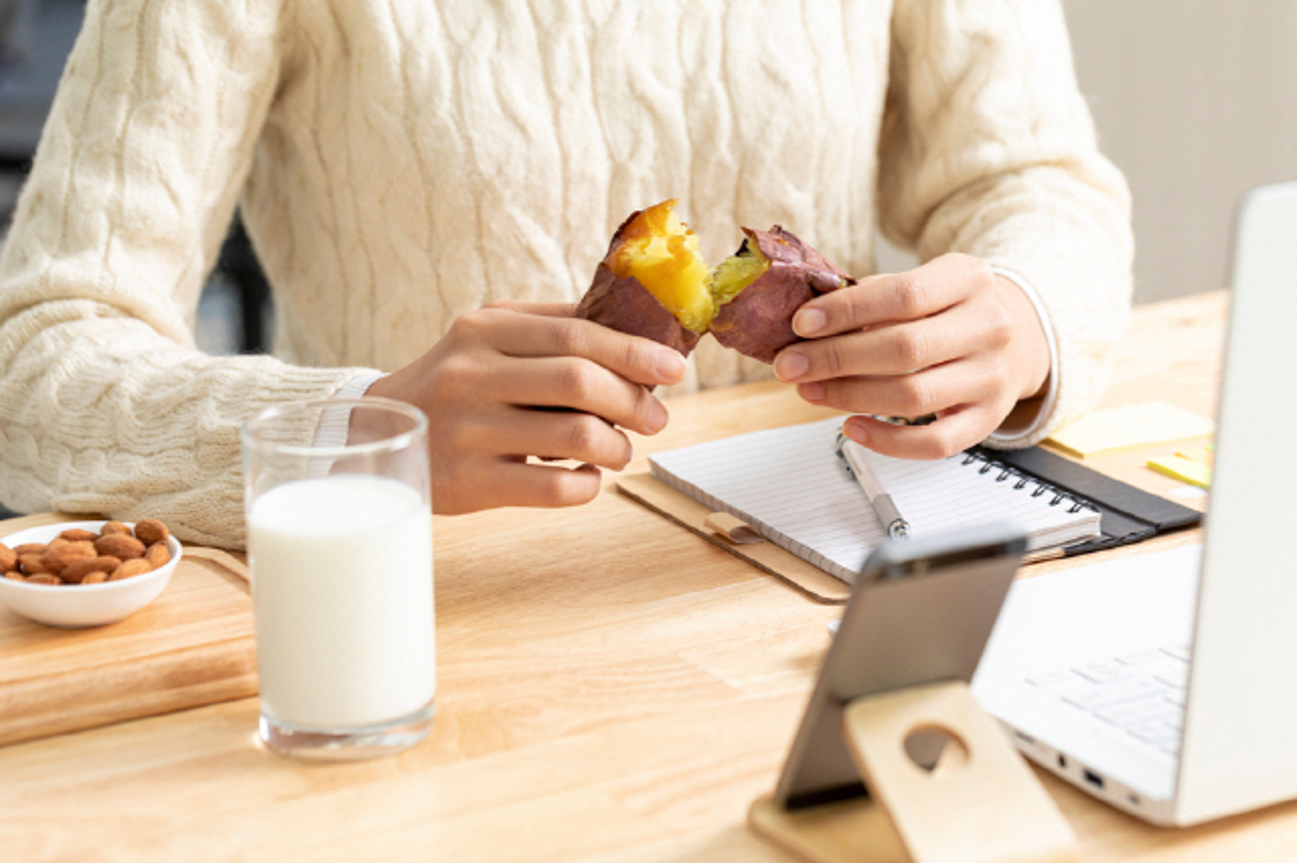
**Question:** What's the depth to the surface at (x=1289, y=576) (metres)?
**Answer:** 0.650m

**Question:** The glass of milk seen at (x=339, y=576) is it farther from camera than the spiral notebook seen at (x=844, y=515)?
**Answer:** nope

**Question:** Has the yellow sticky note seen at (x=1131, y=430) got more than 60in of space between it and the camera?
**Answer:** nope

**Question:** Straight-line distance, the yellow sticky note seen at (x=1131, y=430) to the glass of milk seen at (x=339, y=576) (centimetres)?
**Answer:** 46.1cm

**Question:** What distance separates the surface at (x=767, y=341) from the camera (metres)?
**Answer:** 0.850m

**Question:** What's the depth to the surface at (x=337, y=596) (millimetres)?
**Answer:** 698mm

